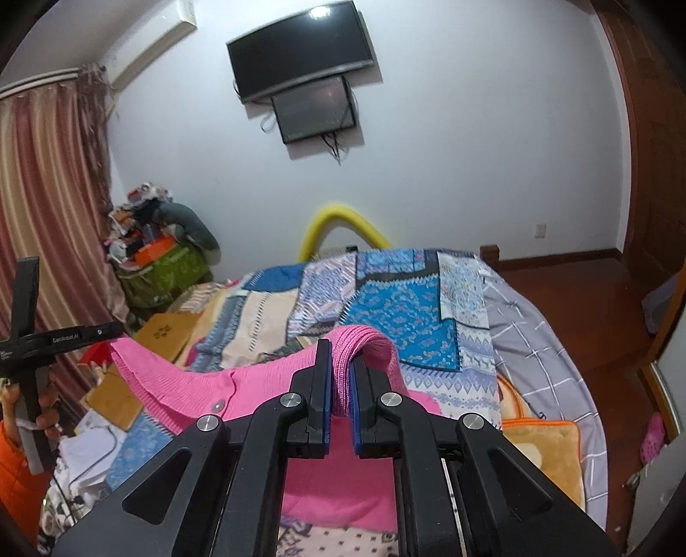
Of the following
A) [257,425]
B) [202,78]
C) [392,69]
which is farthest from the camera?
[202,78]

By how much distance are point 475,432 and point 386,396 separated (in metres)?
0.032

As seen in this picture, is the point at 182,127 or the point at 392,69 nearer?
the point at 392,69

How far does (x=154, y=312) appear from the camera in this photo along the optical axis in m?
1.546

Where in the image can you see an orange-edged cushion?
(540, 450)

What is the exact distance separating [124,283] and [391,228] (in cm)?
184.5

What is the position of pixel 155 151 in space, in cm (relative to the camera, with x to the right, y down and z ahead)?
(-127.9, -95.7, 138.9)

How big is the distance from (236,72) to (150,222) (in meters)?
1.043

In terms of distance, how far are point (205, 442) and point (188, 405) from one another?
12.2 centimetres

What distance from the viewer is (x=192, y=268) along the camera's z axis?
1598 millimetres

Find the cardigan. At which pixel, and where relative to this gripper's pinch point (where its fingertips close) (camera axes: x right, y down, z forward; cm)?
[193,386], offset (-10.4, 3.7, 3.4)

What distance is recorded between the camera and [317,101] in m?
1.079

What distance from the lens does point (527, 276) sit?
133.4 centimetres

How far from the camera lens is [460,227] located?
1.379 m

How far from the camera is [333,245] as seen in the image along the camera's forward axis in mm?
1570

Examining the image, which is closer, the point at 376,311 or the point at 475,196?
the point at 376,311

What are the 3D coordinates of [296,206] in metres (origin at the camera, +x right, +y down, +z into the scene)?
(-0.224, -0.457, 1.480)

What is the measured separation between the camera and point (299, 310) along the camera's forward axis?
2.225 feet

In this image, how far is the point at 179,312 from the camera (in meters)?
0.942
